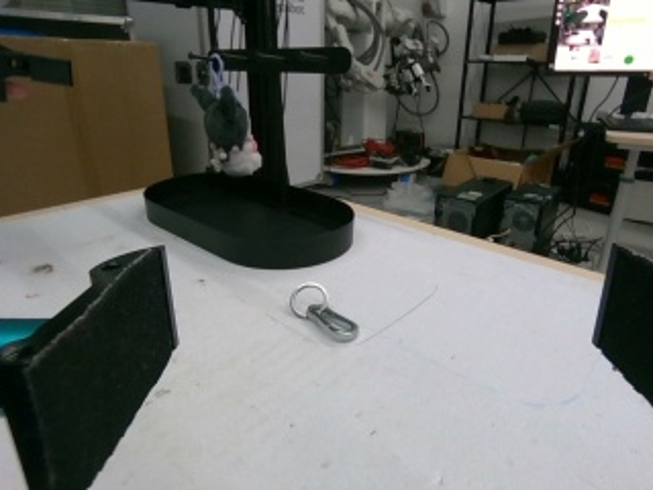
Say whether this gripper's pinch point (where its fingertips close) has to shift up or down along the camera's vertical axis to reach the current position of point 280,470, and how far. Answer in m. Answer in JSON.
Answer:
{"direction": "down", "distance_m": 0.104}

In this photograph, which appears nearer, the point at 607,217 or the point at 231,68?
the point at 231,68

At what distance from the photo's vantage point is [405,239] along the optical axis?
490 millimetres

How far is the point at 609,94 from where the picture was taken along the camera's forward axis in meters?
2.60

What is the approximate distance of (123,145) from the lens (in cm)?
179.2

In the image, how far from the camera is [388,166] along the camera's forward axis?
2.97 meters

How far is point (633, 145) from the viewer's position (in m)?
1.19

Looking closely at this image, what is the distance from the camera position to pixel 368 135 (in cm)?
312.2

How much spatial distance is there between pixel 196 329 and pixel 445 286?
21.2cm

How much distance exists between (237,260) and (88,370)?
36.7 centimetres

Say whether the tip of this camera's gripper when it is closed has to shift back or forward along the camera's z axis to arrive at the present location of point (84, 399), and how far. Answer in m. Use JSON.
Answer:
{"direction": "back", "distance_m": 0.048}

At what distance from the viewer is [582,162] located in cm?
251.9

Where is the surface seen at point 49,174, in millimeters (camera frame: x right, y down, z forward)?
(-1032, -263, 1671)

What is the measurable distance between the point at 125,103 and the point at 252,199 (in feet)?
4.64

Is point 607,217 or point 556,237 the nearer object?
point 556,237

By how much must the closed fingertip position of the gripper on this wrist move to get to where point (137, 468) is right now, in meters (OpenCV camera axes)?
(-0.104, 0.104, 0.107)

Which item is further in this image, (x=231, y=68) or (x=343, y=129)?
(x=343, y=129)

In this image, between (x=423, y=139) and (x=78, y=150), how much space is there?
2.40 m

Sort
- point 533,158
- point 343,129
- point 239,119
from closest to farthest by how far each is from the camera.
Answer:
1. point 239,119
2. point 533,158
3. point 343,129

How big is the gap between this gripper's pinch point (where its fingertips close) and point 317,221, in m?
0.43

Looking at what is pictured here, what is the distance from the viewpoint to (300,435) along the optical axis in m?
0.24

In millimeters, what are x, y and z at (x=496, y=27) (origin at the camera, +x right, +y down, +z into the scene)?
(1150, -1468, 2949)

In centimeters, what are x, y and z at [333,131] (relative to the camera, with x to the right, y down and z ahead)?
(5.1, -79.2, 310.0)

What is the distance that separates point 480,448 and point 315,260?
9.36 inches

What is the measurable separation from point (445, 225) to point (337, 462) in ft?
5.04

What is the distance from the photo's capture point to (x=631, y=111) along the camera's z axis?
1518 mm

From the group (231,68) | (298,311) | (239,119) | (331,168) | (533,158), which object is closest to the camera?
(298,311)
